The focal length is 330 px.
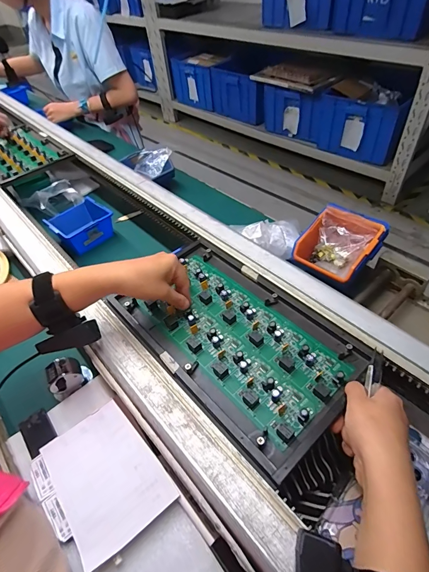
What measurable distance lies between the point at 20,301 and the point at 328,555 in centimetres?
36.6

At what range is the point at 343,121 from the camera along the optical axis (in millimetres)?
1963

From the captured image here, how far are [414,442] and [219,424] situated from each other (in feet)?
0.803

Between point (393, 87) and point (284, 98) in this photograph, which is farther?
point (284, 98)

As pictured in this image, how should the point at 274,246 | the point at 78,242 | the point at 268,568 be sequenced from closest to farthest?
1. the point at 268,568
2. the point at 274,246
3. the point at 78,242

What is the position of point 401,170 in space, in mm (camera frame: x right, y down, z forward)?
(1060, -653, 1854)

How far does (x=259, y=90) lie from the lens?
232.1cm

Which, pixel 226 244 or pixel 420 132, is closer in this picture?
pixel 226 244

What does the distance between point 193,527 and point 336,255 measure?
0.474 metres

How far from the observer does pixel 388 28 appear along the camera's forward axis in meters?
1.598

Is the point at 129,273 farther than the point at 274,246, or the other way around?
the point at 274,246

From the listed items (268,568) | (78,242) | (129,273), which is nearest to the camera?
(268,568)

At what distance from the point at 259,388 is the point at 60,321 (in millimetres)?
246

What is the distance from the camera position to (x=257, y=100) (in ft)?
7.922

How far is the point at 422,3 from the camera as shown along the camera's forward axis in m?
1.475

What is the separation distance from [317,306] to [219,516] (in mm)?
276

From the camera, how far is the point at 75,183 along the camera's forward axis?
984mm

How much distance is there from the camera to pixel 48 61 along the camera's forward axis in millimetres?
1272

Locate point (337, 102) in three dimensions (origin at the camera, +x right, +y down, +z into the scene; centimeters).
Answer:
(72.1, -107.2, 191.8)

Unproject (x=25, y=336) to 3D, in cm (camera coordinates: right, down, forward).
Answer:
(-22.4, 6.0, 38.9)

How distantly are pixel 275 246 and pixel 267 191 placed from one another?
1907 millimetres

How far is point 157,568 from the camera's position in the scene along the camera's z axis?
31.5cm

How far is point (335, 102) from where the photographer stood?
6.318 ft
